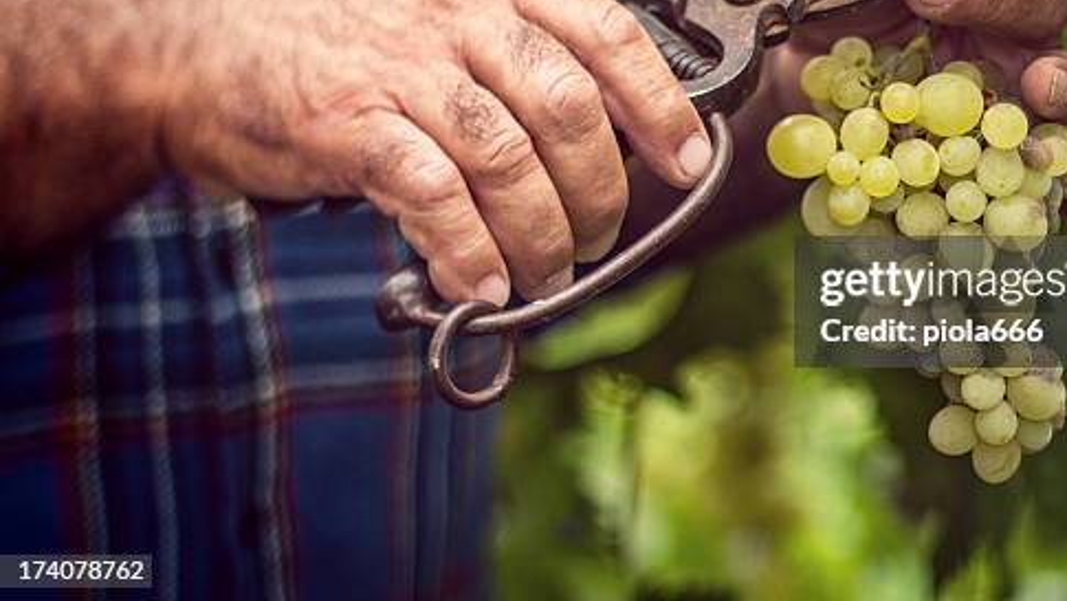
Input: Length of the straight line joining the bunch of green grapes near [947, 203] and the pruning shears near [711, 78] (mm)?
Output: I get 77 mm.
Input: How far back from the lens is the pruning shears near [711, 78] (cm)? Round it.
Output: I'd estimate 64 cm.
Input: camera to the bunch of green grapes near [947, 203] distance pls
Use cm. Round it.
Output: It's about 62 cm away.
